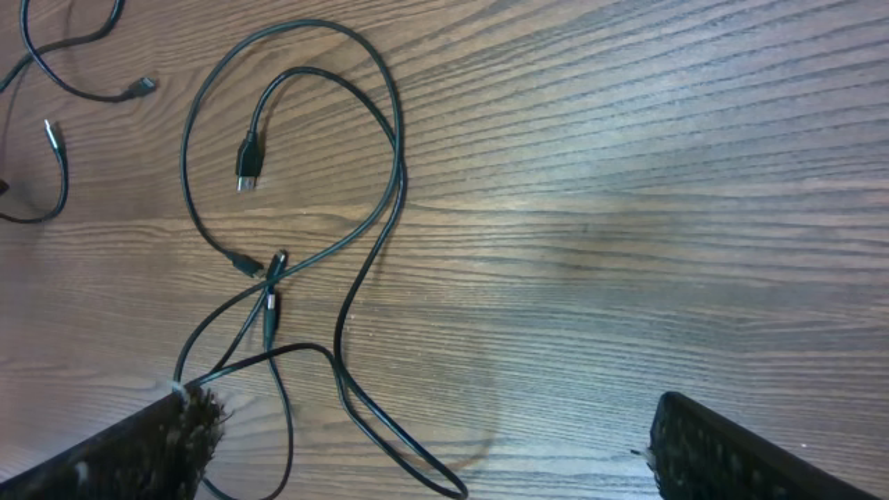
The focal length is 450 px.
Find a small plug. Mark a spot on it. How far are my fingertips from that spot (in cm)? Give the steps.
Where the fingertips would meet: at (439, 413), depth ≈ 9.5 cm
Small plug: at (247, 168), depth ≈ 35.3 cm
Forward = object depth − fingertip depth = 35.3 − 9.5 = 25.8 cm
Right of the fingertips ≈ -15.1 cm
Down from the fingertips ≈ -9.7 cm
Straight-line distance = √(forward² + right² + down²) = √(25.8² + (-15.1)² + (-9.7)²) = 31.4 cm
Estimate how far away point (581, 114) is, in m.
0.261
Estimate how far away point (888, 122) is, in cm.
21.0
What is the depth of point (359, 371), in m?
0.349
